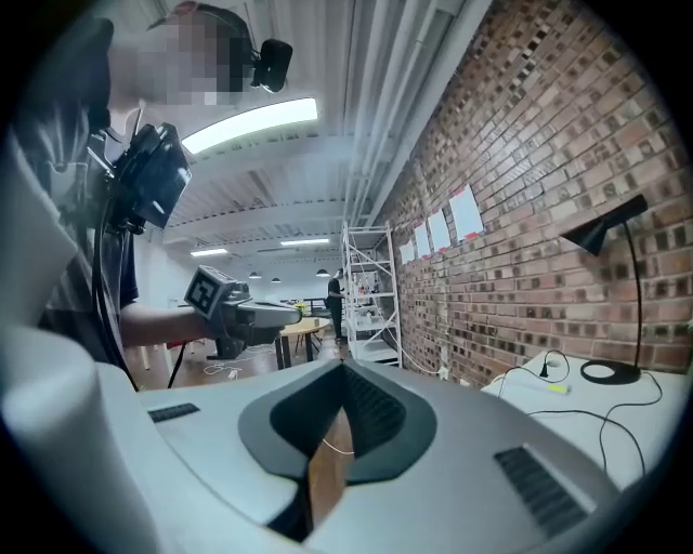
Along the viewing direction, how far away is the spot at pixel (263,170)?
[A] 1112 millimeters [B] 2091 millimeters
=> B
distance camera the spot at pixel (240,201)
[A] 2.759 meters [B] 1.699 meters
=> A
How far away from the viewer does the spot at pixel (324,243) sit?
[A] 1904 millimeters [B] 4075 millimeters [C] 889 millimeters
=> B
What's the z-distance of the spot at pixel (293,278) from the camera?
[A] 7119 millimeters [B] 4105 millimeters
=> B
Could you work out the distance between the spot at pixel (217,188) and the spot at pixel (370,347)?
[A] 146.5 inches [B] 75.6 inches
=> A
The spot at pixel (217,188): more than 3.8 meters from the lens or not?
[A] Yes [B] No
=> B
